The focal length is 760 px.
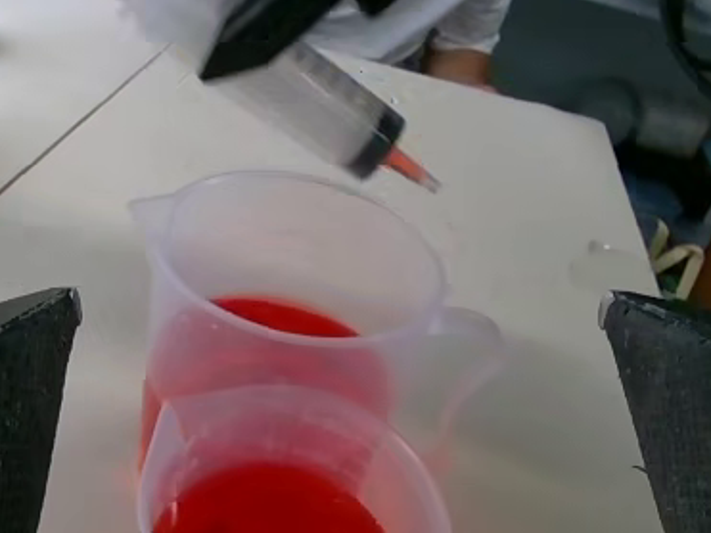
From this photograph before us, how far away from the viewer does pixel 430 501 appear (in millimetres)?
198

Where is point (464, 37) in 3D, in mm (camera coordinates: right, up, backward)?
(159, 338, -1133)

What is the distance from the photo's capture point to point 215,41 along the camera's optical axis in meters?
0.261

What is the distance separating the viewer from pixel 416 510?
0.662 ft

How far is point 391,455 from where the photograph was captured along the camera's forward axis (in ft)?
0.689

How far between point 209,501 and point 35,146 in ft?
1.018

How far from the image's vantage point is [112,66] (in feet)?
1.843

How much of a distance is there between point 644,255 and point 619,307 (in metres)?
0.449

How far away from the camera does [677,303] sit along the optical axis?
0.301 feet

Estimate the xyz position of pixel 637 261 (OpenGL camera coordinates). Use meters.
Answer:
(0.181, 0.003, -0.512)

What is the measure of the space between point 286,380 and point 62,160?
0.287 meters

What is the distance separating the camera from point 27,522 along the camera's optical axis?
0.076m

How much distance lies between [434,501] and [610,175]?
0.481 meters

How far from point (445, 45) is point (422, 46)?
0.110ft

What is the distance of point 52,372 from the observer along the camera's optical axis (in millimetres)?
86

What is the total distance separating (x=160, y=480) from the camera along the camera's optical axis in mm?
190

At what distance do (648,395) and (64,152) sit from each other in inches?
16.46

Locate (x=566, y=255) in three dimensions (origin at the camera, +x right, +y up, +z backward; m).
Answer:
(0.131, 0.007, -0.491)
